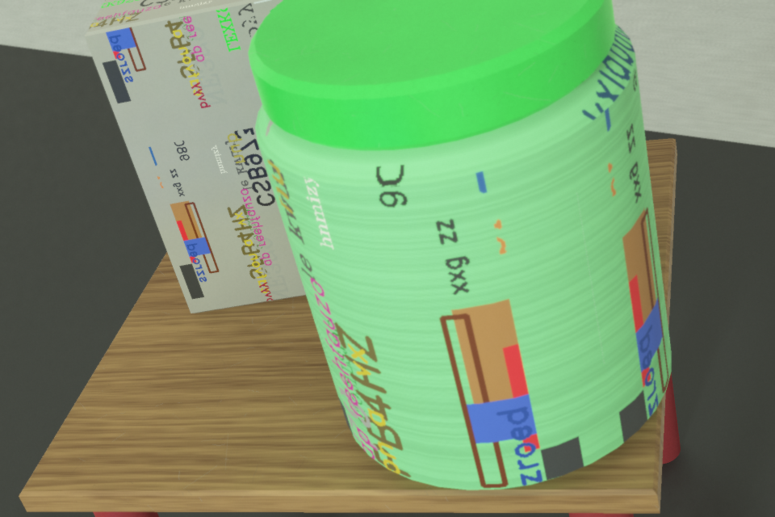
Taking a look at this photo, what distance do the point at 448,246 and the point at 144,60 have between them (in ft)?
0.43

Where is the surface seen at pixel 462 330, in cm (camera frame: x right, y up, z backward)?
(1.6, -1.6, -26.7)

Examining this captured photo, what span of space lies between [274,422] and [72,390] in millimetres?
287

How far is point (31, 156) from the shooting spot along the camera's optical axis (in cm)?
83.6

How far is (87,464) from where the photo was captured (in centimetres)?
34.4

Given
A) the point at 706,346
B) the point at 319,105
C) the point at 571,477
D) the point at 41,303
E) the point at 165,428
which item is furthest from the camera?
the point at 41,303

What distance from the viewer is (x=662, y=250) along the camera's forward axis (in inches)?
14.47

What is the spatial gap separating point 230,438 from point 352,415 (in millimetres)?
47

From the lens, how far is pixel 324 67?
0.834 ft

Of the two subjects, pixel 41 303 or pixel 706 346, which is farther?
pixel 41 303

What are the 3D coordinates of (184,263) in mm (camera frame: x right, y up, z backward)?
(-63, -2, -383)

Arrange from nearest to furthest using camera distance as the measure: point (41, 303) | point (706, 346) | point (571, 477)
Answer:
point (571, 477) < point (706, 346) < point (41, 303)

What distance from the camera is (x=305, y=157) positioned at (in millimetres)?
261

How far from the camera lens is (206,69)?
13.62 inches

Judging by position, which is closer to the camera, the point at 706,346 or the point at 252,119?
the point at 252,119

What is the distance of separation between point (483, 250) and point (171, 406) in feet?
0.45

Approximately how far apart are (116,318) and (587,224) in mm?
426

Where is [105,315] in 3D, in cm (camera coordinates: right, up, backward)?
(-14.8, -3.0, -65.0)

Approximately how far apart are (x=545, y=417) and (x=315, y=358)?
9.8 centimetres

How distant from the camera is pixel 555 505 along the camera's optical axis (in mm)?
299

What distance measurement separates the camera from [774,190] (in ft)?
2.00

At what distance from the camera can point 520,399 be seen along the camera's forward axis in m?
0.28
